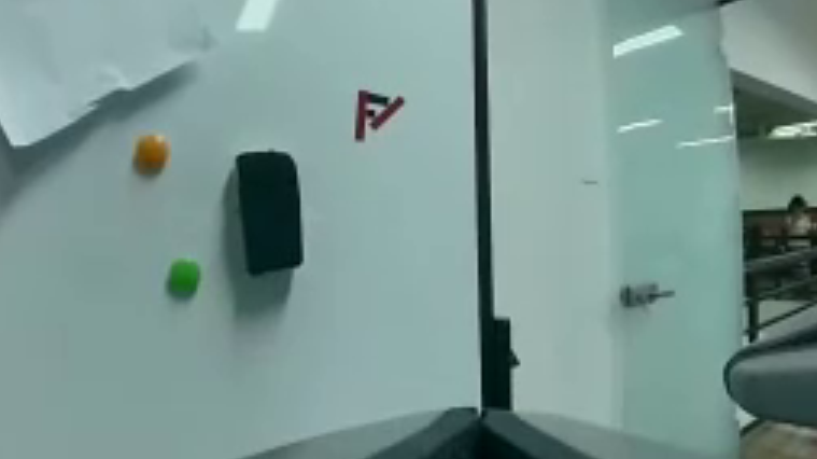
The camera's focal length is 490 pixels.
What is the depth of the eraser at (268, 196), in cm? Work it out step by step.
Real size ≈ 11.0 cm
Endpoints: (263, 154), (278, 269)
Size in the image = √((278 - 263)² + (269 - 154)²) = 116 px
Distance = focal length × real size / size in the image = 490 × 11.0 / 116 = 46.5 cm
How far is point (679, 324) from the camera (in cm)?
190.7
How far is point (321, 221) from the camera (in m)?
0.495
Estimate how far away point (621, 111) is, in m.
1.852
